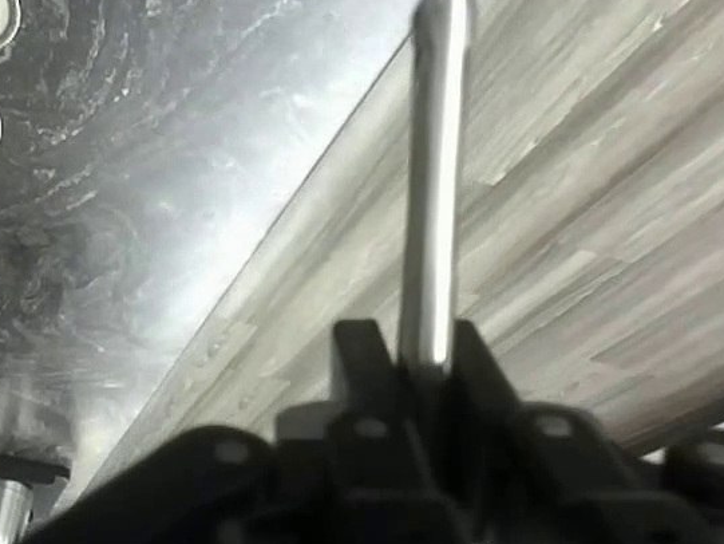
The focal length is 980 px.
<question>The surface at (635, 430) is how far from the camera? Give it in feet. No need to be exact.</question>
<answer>12</answer>
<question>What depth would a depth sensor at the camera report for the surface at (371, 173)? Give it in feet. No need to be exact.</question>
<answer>7</answer>
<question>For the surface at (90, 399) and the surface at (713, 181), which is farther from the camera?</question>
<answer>surface at (713, 181)</answer>
